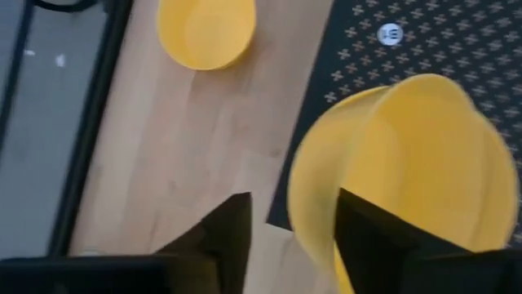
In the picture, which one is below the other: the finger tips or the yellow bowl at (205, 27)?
the finger tips
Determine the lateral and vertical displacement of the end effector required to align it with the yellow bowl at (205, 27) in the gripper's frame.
left by 8.8 cm, up by 8.8 cm
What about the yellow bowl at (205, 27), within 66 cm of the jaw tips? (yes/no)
yes
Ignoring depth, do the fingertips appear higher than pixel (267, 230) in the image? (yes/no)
yes
